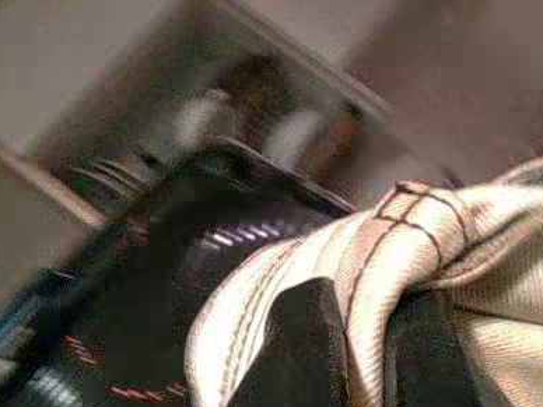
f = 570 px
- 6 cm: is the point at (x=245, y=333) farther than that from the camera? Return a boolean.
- True
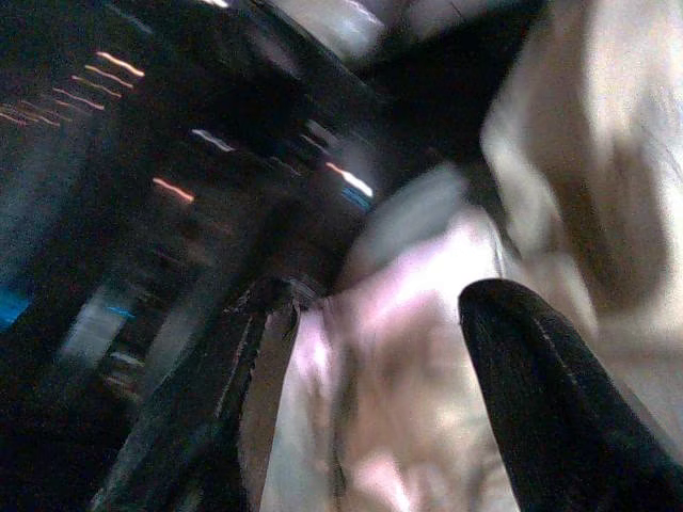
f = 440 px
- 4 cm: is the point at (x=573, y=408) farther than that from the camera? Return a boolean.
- True
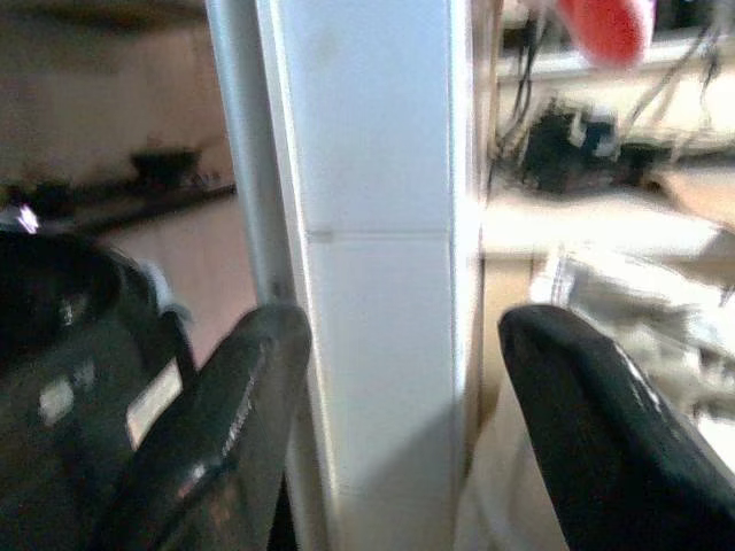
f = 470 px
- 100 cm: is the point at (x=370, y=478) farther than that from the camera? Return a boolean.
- False
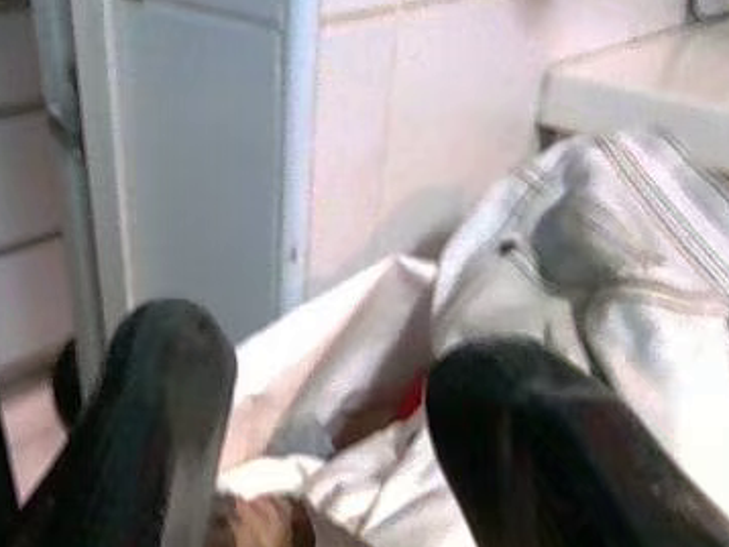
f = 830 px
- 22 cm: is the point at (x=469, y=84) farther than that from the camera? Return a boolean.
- True
